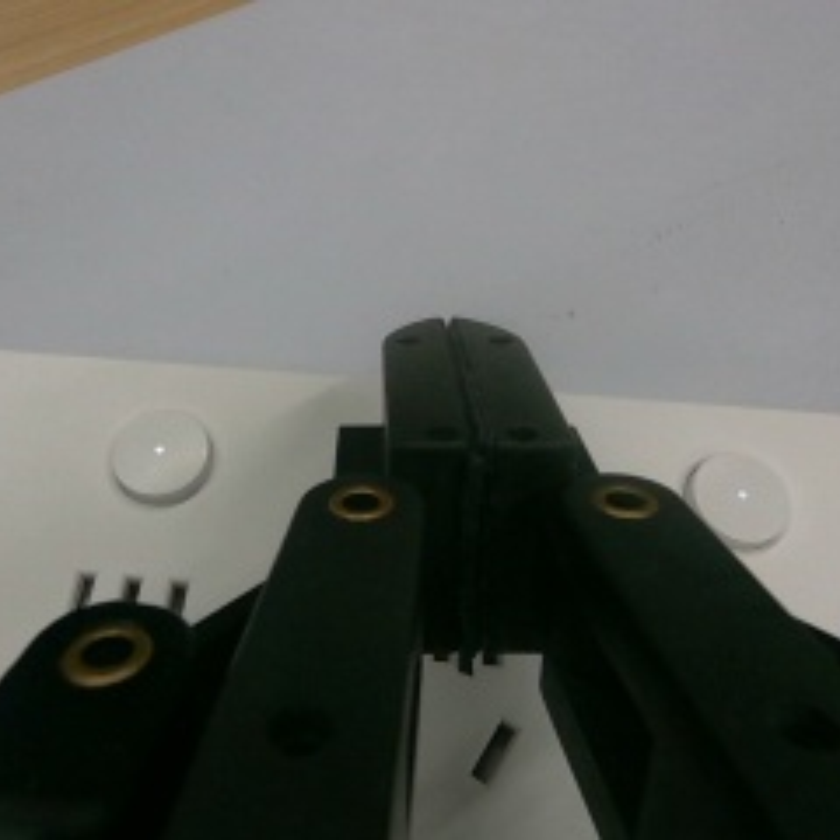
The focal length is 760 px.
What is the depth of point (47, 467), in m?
0.111
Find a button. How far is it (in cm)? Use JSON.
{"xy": [162, 442], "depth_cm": 11.1}
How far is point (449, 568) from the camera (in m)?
0.083
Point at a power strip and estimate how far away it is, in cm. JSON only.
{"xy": [61, 481], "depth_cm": 11.0}
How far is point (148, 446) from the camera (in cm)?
11.1
